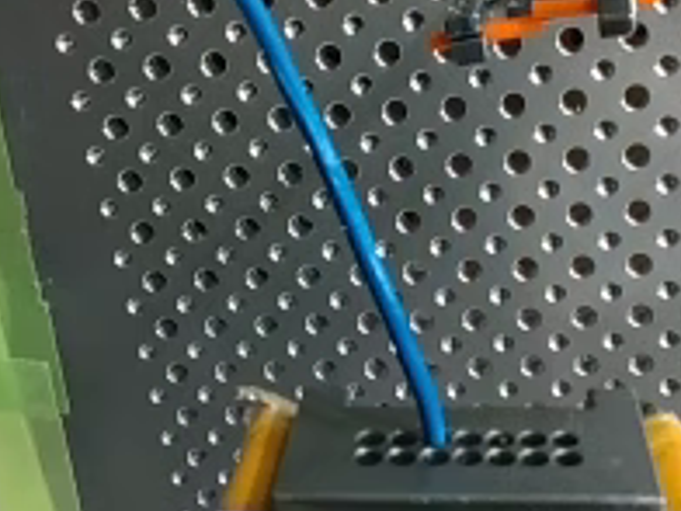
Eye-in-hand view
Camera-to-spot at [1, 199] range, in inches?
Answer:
15.9
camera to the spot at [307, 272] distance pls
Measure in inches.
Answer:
15.4
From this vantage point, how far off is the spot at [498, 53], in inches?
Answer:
13.3
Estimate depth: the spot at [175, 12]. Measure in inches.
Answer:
14.1
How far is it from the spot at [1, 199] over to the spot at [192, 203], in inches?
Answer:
2.9
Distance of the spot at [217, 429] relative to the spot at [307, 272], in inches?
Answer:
3.2
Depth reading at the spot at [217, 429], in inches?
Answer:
16.8
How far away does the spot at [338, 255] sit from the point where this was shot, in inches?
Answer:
15.0
